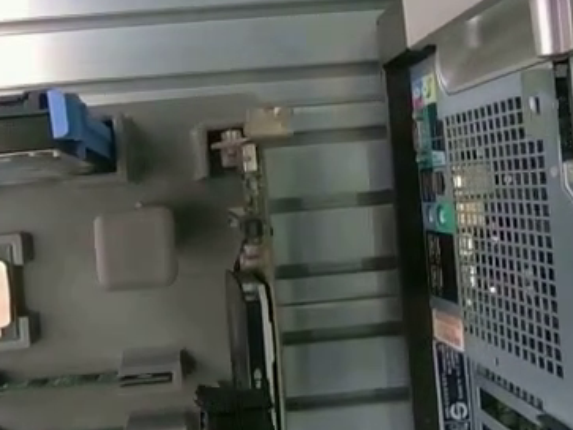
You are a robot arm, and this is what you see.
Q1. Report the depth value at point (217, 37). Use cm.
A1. It's 37.1 centimetres away.

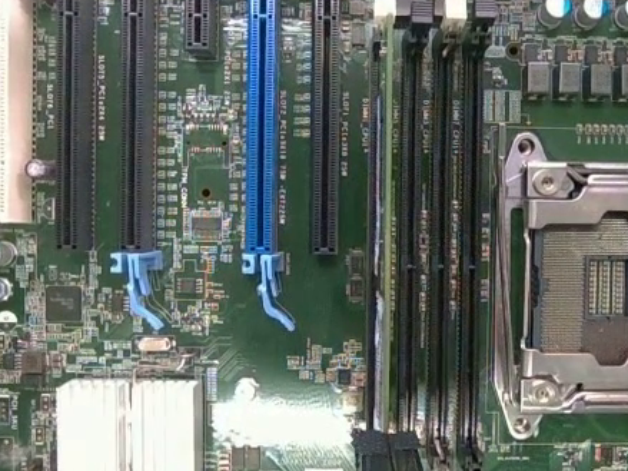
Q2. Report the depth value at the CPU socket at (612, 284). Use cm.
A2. It's 18.1 centimetres away.

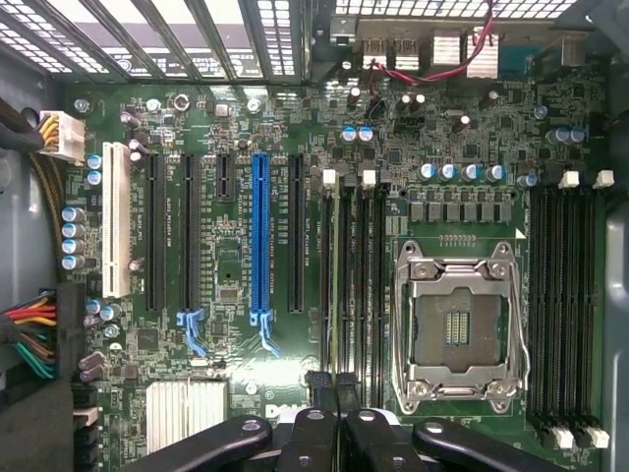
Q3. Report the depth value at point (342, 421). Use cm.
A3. It's 10.2 centimetres away.

